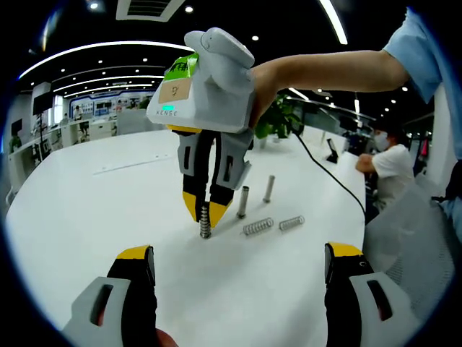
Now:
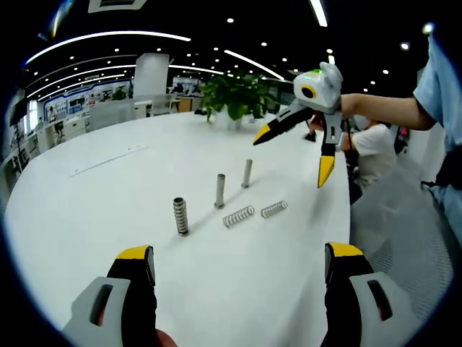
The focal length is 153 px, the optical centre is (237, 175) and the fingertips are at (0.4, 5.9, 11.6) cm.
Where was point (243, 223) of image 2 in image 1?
[262, 233]
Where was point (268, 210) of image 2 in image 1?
[286, 223]
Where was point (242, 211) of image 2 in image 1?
[261, 222]
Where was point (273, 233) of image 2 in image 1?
[289, 246]
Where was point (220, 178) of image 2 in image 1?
[244, 189]
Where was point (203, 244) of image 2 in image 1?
[222, 249]
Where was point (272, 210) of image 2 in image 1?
[290, 224]
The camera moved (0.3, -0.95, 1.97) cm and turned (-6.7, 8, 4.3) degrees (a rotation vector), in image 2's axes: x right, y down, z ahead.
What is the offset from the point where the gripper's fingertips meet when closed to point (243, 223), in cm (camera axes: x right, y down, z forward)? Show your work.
Match in image 1: (262, 233)
Lens distortion: too large to triangulate
Depth ~ 22.7 cm
Right of the camera ~ 1.0 cm
Down from the camera ~ 7.3 cm
Offset = (right, down, depth) - fingertips = (1.0, 7.3, 22.7) - (0.4, 5.9, 11.6) = (0.6, 1.4, 11.1) cm
Between the fingers? no
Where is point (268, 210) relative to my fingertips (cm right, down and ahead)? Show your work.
Match in image 1: (286, 223)
Lens distortion: too large to triangulate
Depth ~ 24.6 cm
Right of the camera ~ 5.3 cm
Down from the camera ~ 5.7 cm
Offset = (right, down, depth) - fingertips = (5.3, 5.7, 24.6) - (0.4, 5.9, 11.6) = (4.9, -0.2, 13.0) cm
Between the fingers? no
